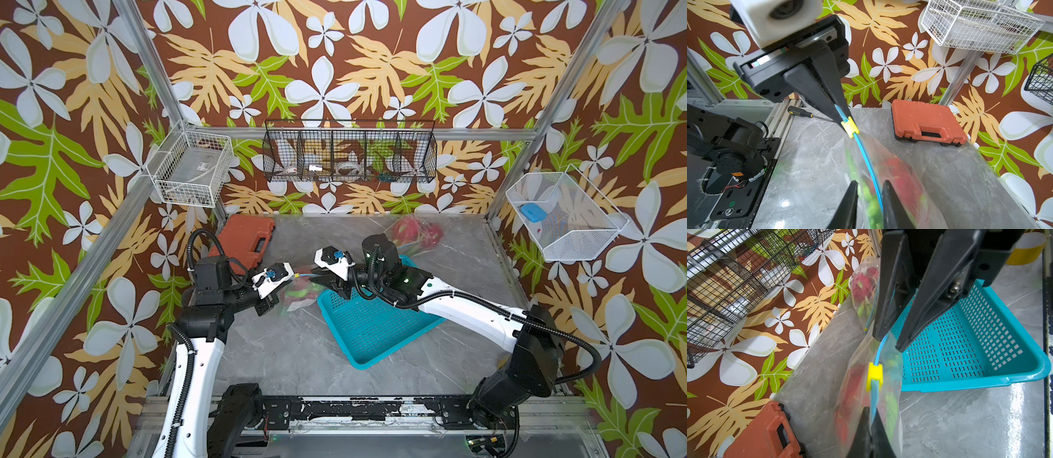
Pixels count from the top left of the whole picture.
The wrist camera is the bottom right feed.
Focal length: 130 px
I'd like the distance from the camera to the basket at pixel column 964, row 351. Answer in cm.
Approximately 35 cm

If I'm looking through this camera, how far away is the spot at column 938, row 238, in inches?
Approximately 4 in

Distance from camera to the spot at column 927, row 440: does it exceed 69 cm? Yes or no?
No

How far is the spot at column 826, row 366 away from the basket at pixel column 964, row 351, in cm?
Approximately 46 cm

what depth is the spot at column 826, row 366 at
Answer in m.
Approximately 0.50 m

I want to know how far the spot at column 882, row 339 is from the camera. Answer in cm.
Approximately 12 cm

